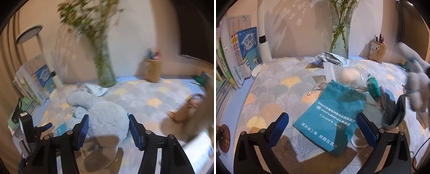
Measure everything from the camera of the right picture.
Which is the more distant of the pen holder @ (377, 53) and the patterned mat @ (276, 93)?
The pen holder
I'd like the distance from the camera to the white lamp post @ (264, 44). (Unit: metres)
0.237 m
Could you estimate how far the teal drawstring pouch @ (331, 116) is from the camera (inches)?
5.7 in
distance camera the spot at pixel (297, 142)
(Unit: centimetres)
10.9 cm
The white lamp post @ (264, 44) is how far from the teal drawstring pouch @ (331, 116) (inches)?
14.1 in
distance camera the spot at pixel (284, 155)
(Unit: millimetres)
88 mm
